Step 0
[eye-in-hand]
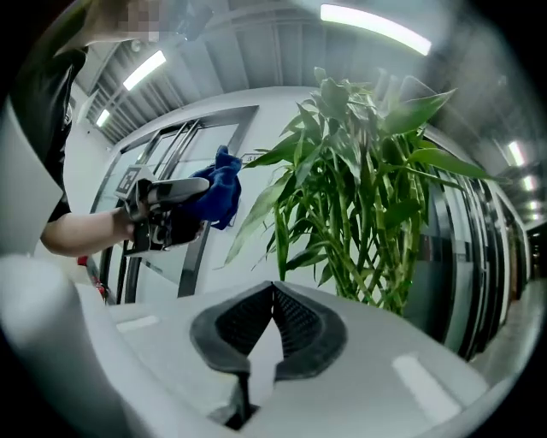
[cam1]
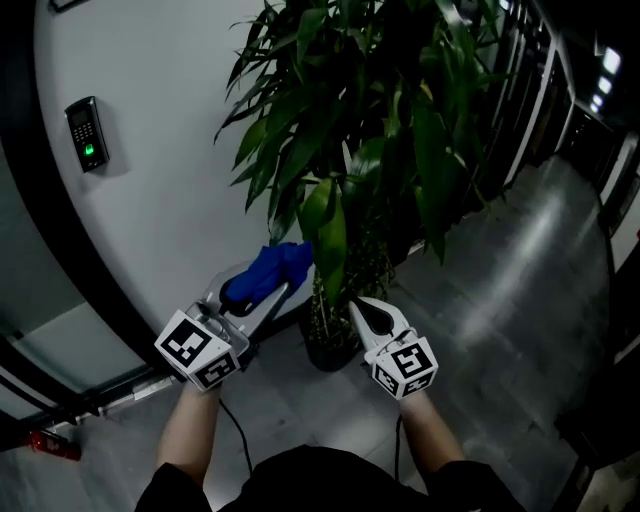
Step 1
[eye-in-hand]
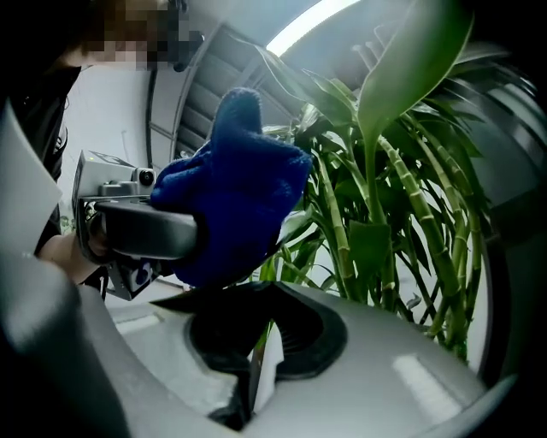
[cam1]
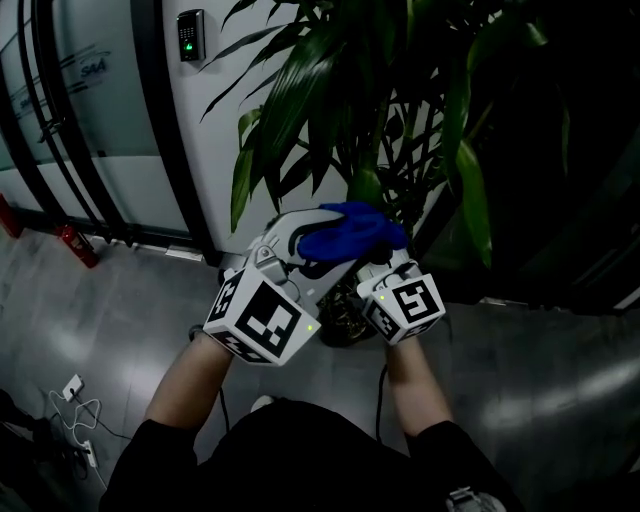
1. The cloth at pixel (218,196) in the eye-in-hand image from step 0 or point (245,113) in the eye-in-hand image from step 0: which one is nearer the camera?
the cloth at pixel (218,196) in the eye-in-hand image from step 0
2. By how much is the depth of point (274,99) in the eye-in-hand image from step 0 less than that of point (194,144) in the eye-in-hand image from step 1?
1.042 metres
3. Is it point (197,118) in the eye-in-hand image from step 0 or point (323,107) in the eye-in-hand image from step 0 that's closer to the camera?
point (323,107) in the eye-in-hand image from step 0
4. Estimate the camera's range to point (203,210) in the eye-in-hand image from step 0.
0.182 metres
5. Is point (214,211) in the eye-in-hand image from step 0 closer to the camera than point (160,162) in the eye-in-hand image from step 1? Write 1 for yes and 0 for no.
1
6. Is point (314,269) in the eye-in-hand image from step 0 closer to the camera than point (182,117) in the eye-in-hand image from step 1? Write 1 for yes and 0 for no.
1
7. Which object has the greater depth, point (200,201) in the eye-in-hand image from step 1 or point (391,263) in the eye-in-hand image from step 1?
point (391,263) in the eye-in-hand image from step 1
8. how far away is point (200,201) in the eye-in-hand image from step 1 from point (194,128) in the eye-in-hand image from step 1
2.963 metres
